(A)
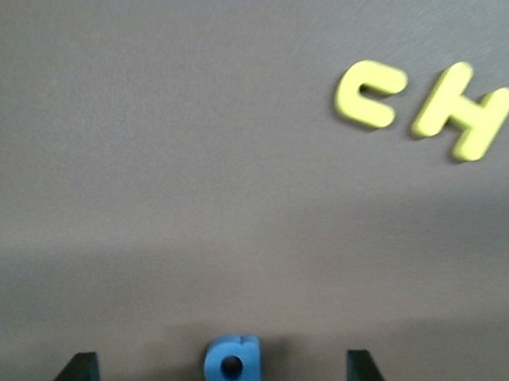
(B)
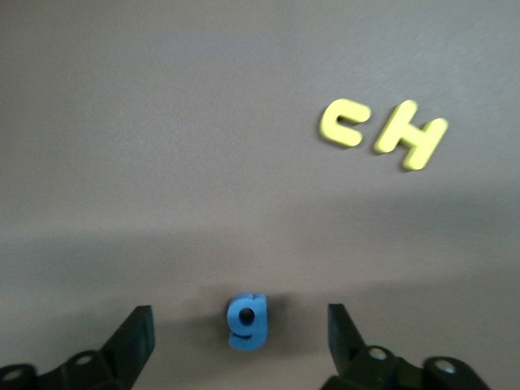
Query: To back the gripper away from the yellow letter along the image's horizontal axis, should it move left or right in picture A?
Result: left
